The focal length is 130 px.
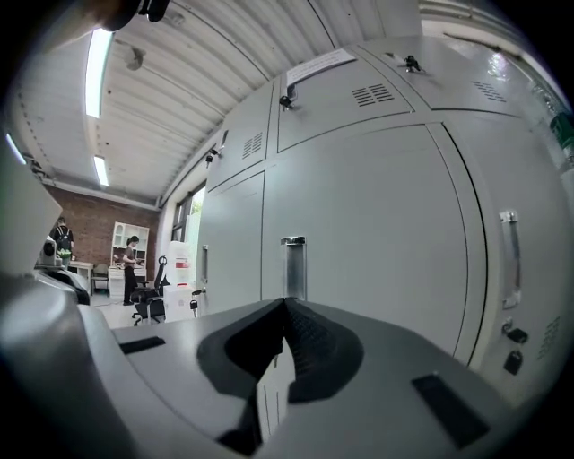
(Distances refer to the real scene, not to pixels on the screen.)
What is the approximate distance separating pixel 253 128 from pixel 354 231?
385 millimetres

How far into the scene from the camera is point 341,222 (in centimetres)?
16.7

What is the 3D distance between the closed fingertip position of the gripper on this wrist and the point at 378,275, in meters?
0.114

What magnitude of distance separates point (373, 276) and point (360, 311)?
0.045 meters

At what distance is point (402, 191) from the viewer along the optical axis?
13.0 cm

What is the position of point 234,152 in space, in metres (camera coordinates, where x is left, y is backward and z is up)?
(0.156, -0.355, 0.231)

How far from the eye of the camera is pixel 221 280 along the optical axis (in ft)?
0.937

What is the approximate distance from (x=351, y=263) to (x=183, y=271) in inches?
60.62

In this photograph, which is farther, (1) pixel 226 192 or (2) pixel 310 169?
(1) pixel 226 192

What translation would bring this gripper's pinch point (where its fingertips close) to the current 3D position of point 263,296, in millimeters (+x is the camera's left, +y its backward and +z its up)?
(34, -109, -59)

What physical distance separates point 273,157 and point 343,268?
243 mm

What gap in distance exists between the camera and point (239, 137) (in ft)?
1.176

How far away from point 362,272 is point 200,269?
0.409 metres

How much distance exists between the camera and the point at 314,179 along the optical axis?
198 millimetres

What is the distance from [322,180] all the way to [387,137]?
117 millimetres

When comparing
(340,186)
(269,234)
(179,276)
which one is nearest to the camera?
(340,186)

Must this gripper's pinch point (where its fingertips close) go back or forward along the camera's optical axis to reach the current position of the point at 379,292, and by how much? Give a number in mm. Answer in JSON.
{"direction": "forward", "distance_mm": 22}

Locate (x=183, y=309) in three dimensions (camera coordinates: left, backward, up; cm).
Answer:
(103.2, -103.8, -79.0)

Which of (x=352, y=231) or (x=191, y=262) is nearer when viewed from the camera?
(x=352, y=231)

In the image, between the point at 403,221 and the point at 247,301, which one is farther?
the point at 247,301

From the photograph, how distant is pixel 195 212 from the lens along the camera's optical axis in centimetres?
231.3

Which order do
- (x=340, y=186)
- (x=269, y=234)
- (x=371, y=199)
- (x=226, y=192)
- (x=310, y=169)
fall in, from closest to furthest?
1. (x=371, y=199)
2. (x=340, y=186)
3. (x=310, y=169)
4. (x=269, y=234)
5. (x=226, y=192)

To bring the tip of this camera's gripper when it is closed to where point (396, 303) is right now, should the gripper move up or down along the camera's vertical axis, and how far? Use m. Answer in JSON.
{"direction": "down", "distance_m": 0.029}

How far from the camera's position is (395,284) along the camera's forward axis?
12.1 centimetres

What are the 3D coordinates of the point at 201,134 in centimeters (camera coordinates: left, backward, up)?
(126.6, -154.9, 142.8)

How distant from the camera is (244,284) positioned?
0.800ft

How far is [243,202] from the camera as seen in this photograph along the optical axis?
11.15 inches
